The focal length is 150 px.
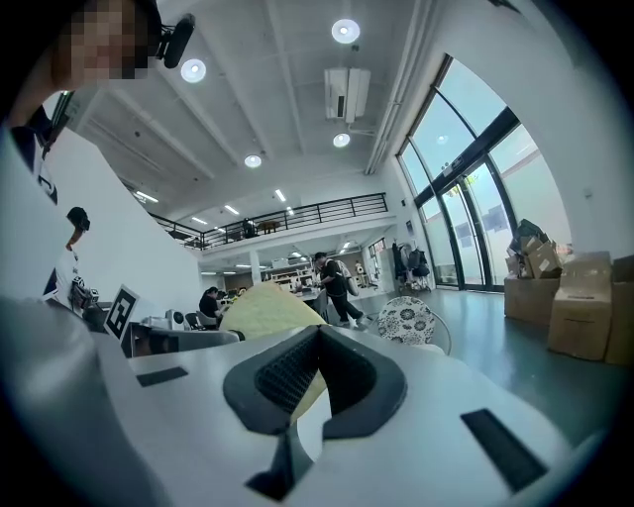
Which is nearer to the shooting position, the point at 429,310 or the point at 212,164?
the point at 429,310

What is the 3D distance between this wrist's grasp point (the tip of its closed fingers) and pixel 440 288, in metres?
4.960

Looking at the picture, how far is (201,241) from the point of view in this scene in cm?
543.3

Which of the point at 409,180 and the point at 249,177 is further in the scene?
the point at 249,177

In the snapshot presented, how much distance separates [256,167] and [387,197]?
17.248ft

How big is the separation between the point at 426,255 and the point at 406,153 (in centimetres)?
327.9

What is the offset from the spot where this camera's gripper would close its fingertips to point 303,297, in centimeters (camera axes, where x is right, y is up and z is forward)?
(-25.6, -73.5, 247.0)

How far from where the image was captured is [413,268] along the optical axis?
363.8 centimetres

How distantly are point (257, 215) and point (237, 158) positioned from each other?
7.624ft

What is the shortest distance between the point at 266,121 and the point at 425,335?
606.0cm

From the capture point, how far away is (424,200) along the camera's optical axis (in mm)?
3650

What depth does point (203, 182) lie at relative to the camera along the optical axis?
5.063 meters

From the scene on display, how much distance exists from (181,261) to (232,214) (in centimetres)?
326.6

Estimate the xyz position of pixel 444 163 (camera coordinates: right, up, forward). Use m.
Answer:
(2.907, 2.064, 2.556)

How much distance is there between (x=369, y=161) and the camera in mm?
5064

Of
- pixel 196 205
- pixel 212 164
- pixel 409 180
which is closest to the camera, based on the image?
pixel 409 180

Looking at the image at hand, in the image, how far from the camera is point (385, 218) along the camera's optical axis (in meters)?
5.161

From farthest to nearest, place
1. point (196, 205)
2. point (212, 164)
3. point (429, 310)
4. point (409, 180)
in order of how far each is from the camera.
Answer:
point (196, 205)
point (212, 164)
point (409, 180)
point (429, 310)

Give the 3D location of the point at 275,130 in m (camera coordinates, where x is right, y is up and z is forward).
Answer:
(-1.432, 4.130, 4.115)

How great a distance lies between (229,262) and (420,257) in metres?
6.770

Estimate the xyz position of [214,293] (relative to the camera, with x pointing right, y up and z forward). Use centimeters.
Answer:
(-199.2, -78.0, 248.9)

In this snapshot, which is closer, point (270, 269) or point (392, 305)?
point (392, 305)

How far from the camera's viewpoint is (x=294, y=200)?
551.5cm

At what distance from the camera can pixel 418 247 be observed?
3875mm

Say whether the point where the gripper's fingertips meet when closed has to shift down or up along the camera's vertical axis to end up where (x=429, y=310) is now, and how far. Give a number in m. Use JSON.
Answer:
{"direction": "down", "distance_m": 0.351}

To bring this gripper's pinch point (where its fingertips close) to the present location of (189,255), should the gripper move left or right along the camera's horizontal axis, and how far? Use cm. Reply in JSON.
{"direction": "left", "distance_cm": 340.2}

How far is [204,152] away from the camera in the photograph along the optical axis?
396.6 cm
